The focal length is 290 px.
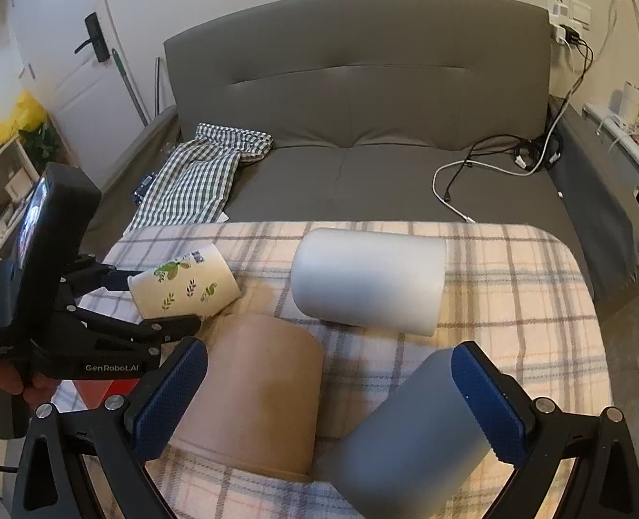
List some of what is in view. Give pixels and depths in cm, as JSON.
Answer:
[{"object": "checked cloth", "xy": [192, 179], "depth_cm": 69.3}, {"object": "brown paper cup", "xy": [260, 393], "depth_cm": 13.3}, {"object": "grey sofa", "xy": [354, 93], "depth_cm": 67.6}, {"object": "grey cup", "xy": [412, 450], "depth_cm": 10.9}, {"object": "white cup", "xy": [369, 280], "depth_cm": 17.9}]

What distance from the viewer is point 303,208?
0.63 meters

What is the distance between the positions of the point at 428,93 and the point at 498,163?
25.4cm

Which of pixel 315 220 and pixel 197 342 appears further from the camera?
pixel 315 220

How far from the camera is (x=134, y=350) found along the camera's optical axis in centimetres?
13.9

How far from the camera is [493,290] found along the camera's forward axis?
221 mm

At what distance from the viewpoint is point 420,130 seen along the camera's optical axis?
0.69 m

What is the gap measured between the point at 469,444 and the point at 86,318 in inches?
8.77

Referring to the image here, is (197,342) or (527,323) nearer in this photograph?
(197,342)

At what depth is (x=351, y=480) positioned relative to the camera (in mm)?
105

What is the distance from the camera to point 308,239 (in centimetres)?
20.6

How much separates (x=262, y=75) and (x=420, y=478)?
879 millimetres

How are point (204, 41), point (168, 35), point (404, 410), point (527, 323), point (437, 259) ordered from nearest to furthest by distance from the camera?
point (404, 410) → point (437, 259) → point (527, 323) → point (204, 41) → point (168, 35)

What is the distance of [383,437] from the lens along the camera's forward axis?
0.392 feet

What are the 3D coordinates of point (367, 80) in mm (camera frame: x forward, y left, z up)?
(642, -119, 455)

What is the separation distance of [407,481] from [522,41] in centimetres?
84.9

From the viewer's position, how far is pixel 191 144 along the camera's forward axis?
0.77 m

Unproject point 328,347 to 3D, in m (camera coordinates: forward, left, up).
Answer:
(0.220, -0.007, -0.067)
